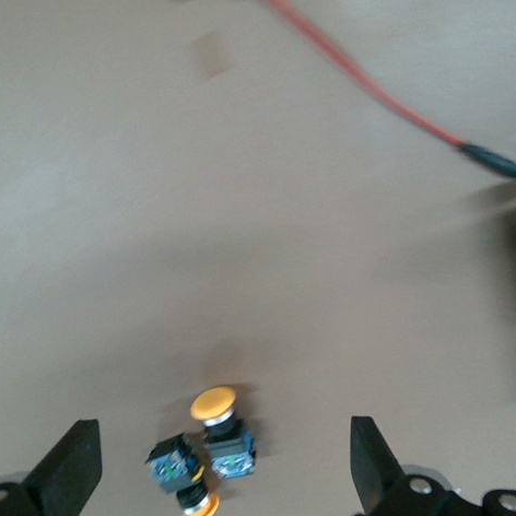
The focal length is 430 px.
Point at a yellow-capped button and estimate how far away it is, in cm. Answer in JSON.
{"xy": [213, 401], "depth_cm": 37.0}
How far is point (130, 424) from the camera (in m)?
0.412
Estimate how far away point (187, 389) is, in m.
0.395
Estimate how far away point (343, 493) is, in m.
0.406
